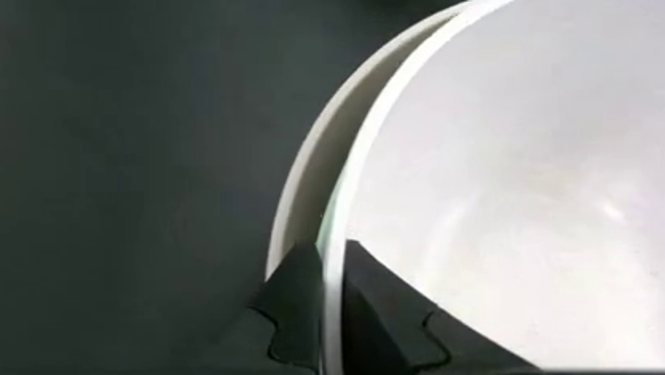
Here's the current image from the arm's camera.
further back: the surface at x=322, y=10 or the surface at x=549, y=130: The surface at x=322, y=10
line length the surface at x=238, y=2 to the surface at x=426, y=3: 11 centimeters
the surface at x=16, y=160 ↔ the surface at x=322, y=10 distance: 18 centimeters
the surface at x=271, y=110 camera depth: 27 centimeters
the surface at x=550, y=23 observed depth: 13 centimeters
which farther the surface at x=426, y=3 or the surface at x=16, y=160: The surface at x=426, y=3
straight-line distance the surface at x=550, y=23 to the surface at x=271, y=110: 16 centimeters
